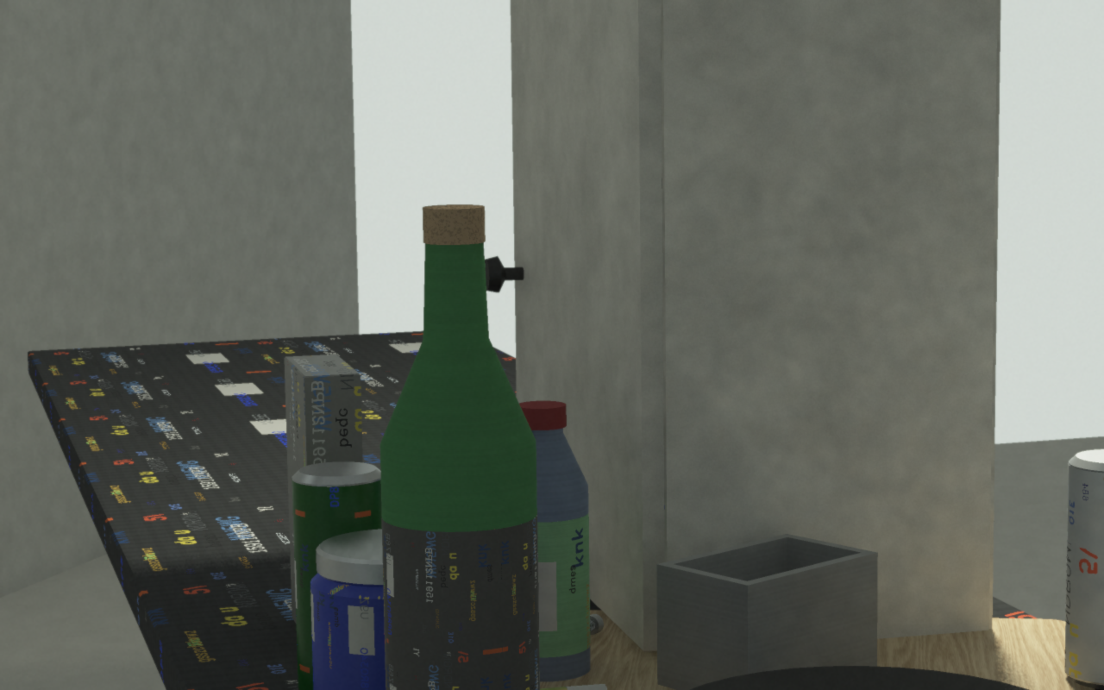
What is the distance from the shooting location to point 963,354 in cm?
141.3

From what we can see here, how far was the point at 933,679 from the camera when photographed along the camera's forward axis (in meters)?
1.27

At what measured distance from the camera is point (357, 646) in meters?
1.20

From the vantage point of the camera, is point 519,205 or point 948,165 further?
point 519,205

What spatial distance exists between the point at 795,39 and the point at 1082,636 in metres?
0.39

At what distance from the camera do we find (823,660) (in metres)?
1.32

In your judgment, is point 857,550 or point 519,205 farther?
point 519,205

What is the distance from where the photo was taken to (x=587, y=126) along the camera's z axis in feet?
4.83

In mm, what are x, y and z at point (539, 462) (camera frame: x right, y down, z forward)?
(-7, 70, 1330)

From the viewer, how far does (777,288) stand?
54.28 inches

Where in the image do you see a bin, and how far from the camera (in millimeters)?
(765, 611), 1280 millimeters

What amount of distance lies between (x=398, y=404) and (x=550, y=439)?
0.26 meters

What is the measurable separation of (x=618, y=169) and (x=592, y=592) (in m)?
0.30

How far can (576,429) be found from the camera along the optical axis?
1540 millimetres

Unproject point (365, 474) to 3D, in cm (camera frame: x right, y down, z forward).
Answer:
(-10.7, 7.4, 129.0)

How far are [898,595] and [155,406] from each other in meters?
1.14

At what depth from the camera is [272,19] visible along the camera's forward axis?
231.22 inches

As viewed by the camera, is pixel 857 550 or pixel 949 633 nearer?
pixel 857 550
